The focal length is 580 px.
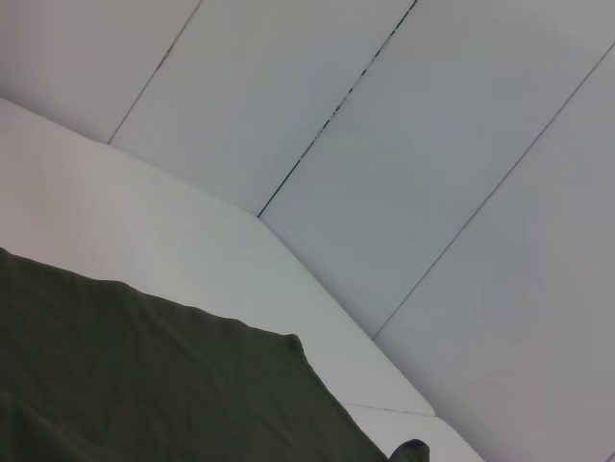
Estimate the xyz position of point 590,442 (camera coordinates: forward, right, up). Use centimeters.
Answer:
(84.8, 41.5, -29.7)

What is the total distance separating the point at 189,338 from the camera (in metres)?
0.58

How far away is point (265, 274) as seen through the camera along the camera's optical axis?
0.97 m

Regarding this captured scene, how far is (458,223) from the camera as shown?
1.05 m

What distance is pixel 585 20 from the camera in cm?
101.1

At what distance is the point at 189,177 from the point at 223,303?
0.46 metres

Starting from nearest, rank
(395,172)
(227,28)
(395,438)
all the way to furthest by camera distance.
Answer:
(395,438), (227,28), (395,172)

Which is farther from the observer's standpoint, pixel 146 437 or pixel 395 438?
pixel 395 438

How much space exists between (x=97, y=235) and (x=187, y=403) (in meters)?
0.27

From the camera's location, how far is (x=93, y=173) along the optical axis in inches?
32.84

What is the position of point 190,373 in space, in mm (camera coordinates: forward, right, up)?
(527, -99, -124)

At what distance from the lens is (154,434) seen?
0.42 meters

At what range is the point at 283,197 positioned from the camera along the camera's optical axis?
1.29 metres

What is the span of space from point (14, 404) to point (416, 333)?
2.572 ft

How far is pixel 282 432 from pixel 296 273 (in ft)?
1.90

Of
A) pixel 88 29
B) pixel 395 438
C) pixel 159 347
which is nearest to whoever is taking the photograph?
pixel 159 347

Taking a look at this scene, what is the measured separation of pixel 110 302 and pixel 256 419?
0.17 metres

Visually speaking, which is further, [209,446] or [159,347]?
[159,347]

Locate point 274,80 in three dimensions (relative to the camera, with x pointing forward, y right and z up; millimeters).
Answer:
(1126, -51, 297)

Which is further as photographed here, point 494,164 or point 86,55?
point 494,164

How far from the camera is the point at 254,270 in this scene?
0.94 metres

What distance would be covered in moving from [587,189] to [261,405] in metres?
0.67

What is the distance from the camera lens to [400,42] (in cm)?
121.7
